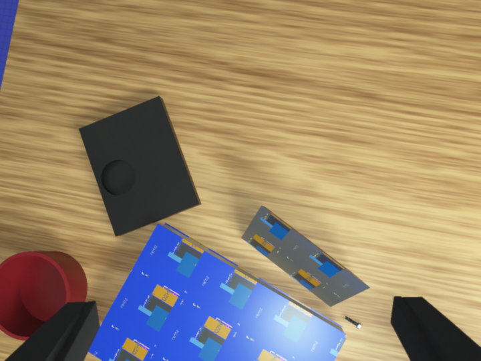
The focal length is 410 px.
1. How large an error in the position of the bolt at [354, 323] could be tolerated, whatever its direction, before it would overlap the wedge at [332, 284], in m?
roughly 0.019 metres
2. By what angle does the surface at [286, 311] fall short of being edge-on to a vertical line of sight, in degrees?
roughly 90 deg
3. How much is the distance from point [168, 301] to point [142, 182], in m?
roughly 0.143 metres
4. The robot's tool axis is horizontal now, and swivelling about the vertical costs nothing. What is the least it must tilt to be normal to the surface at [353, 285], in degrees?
roughly 29 deg
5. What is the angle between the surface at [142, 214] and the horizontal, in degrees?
roughly 0 deg
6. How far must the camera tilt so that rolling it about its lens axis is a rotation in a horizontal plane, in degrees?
roughly 7 deg
